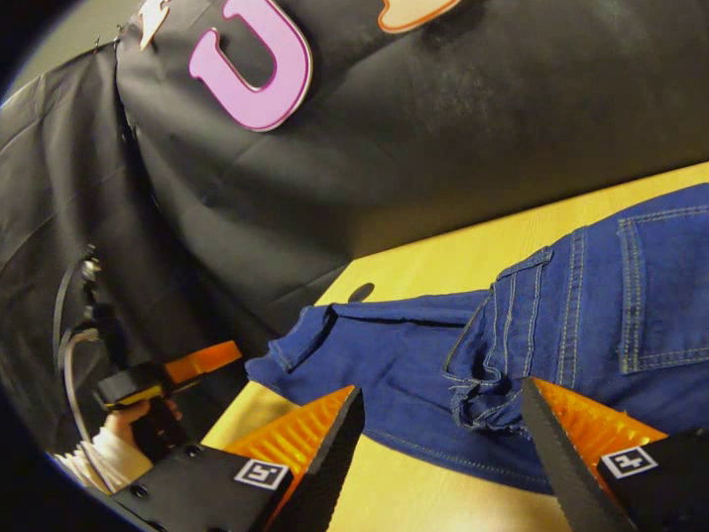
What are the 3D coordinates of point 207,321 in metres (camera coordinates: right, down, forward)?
(-0.412, 0.169, 0.800)

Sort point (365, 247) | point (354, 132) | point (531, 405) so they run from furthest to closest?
1. point (365, 247)
2. point (354, 132)
3. point (531, 405)

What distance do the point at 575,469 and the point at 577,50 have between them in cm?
41.3

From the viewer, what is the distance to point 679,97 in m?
0.17

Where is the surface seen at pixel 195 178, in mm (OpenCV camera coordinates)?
(-366, -207, 622)

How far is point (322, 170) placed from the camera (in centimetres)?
48.4

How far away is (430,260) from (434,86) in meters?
0.27

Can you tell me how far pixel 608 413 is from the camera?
0.250 feet

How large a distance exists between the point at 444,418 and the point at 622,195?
0.37 m

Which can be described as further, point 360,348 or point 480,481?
point 360,348

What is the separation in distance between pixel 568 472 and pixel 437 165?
0.41 metres

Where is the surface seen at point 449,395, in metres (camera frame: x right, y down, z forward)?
(0.066, 0.113, 0.217)

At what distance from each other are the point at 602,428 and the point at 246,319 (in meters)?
0.93

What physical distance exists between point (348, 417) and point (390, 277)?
1.211 feet

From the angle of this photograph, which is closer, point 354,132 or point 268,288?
point 354,132

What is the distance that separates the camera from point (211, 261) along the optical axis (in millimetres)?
806

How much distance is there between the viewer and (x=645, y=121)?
217mm

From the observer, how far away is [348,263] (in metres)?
0.62

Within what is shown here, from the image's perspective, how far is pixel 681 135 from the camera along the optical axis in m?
0.20

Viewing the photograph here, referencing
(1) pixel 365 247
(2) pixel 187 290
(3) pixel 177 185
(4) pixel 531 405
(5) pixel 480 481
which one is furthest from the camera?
(2) pixel 187 290

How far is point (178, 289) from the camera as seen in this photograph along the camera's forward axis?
0.74 meters

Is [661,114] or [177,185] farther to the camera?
[177,185]

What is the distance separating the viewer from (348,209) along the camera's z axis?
52.0cm
